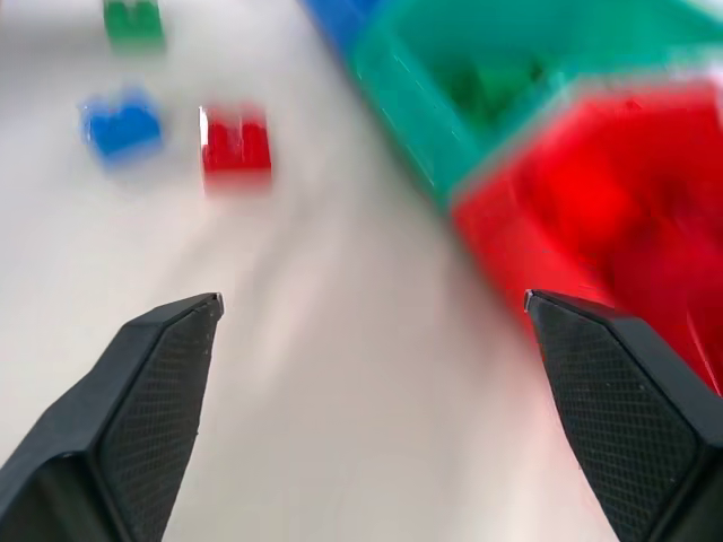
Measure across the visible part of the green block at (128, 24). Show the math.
Physical size ≈ 3.0 cm
Opposite edges: (105, 24), (160, 24)
Apparent size = 160 − 105 = 55 px
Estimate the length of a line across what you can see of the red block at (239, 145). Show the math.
Physical size ≈ 3.2 cm
Opposite edges: (202, 146), (268, 145)
Apparent size = √((268 − 202)² + (146 − 145)²) = 66 px
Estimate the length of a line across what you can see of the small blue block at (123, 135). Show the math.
Physical size ≈ 2.6 cm
Opposite edges: (115, 102), (130, 159)
Apparent size = √((130 − 115)² + (159 − 102)²) = 59 px
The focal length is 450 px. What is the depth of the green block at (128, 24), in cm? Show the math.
Depth = focal length × physical size ÷ apparent size = 450 × 3.0 ÷ 55 = 24.5 cm
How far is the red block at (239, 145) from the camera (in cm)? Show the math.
Depth = focal length × physical size ÷ apparent size = 450 × 3.2 ÷ 66 = 21.8 cm
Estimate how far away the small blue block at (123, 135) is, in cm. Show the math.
Depth = focal length × physical size ÷ apparent size = 450 × 2.6 ÷ 59 = 19.8 cm
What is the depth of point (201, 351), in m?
0.09
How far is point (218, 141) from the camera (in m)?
0.22
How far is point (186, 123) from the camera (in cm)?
25.0
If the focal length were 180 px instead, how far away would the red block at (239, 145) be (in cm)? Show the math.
Depth = focal length × physical size ÷ apparent size = 180 × 3.2 ÷ 66 = 8.7 cm
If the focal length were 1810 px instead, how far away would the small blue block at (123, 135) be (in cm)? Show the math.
Depth = focal length × physical size ÷ apparent size = 1810 × 2.6 ÷ 59 = 79.8 cm
